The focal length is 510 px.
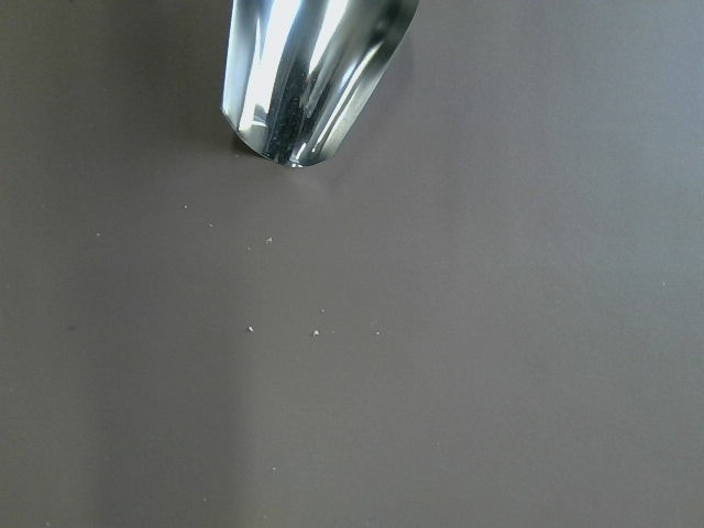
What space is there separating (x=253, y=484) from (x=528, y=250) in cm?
22.4

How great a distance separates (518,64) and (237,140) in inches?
7.05

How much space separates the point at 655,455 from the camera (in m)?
0.327

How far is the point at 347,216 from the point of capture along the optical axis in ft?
1.023

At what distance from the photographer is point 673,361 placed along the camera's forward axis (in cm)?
32.5

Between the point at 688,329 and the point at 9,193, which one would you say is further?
the point at 688,329

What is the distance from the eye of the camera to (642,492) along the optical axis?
32.7cm

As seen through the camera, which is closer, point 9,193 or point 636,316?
point 9,193

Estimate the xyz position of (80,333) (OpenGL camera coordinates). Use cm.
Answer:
(-16.4, -4.3, -30.6)

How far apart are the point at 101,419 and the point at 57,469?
4.0 centimetres

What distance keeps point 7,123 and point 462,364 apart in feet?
1.018

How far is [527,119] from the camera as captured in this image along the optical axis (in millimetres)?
316

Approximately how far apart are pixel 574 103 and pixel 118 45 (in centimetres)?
28.0

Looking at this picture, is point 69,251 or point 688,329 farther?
point 688,329

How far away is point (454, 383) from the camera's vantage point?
31.9 centimetres

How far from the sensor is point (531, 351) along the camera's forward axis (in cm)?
32.0

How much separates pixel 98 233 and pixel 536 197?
268mm

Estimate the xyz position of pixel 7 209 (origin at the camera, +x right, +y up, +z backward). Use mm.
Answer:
(-206, 31, -301)

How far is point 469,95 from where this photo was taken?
31.3cm

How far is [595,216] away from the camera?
0.320 metres

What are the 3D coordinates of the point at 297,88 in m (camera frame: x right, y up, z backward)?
(-0.031, 0.098, -0.286)
